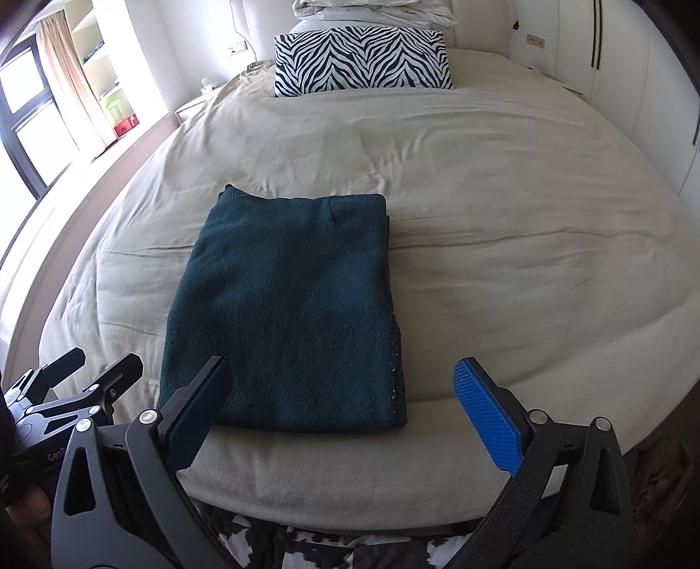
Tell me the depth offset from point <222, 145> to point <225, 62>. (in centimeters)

86.7 centimetres

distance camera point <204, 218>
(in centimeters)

40.0 centimetres

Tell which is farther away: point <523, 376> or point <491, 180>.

Point <491, 180>

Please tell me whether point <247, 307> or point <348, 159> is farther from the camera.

Point <348, 159>

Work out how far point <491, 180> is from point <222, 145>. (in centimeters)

60.6 centimetres

